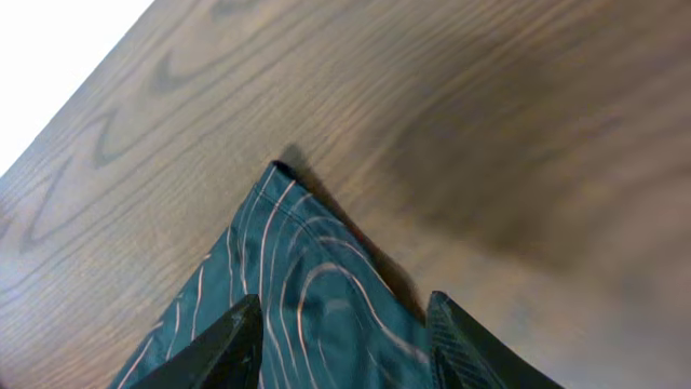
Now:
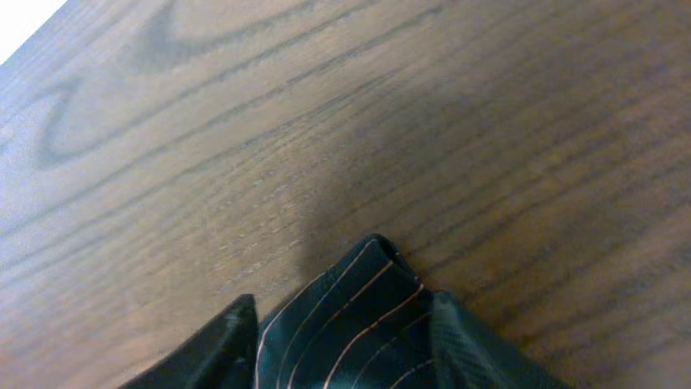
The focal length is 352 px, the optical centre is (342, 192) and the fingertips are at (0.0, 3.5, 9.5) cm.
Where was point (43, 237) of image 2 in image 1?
[104, 209]
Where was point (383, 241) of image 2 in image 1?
[283, 167]
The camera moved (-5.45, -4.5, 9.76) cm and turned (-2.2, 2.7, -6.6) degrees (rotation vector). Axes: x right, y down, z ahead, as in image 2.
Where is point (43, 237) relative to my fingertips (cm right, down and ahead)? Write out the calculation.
In image 1: (104, 209)
Lens distortion: small
With the camera's turn undone = (104, 209) rotated by (2.2, -2.7, 6.6) degrees = (79, 166)
Shift in y = 166 − 237 = -71 px
Pixels from centre = 166 − 192 = -26 px
Depth = (focal length × move down − pixels from centre × move ahead) ÷ shift = (352 × (-4.5) − (-26) × 9.76) ÷ (-71) = (-1584 − (-253.76)) ÷ (-71) = -1330.24 ÷ (-71) = 18.7 cm
Right of the camera ≈ -16.1 cm
Down from the camera ≈ 2.4 cm
From the fingertips = (right, down, depth) − fingertips = (-16.1, 2.4, 18.7) − (0.0, 3.5, 9.5) = (-16.1, -1.1, 9.2) cm
Is that point where the fingertips would close? no
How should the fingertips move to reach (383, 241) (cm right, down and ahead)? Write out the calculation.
In image 1: (283, 167)
Lens distortion: small
With the camera's turn undone = (283, 167) rotated by (2.2, -2.7, 6.6) degrees = (270, 145)
Shift in x = 270 − 383 = -113 px
Pixels from centre = 270 − 342 = -72 px
Depth = (focal length × move right − pixels from centre × move ahead) ÷ shift = (352 × (-5.45) − (-72) × 9.76) ÷ (-113) = (-1918.4 − (-702.72)) ÷ (-113) = -1215.68 ÷ (-113) = 10.8 cm
Right of the camera = (x − centre x) × depth ÷ focal length = (383 − 342) × 10.8 ÷ 352 = 1.3 cm
Down from the camera = (y − centre y) × depth ÷ focal length = (241 − 192) × 10.8 ÷ 352 = 1.5 cm
From the fingertips = (right, down, depth) − fingertips = (1.3, 1.5, 10.8) − (0.0, 3.5, 9.5) = (1.3, -2.0, 1.3) cm
Is that point where the fingertips would close? no
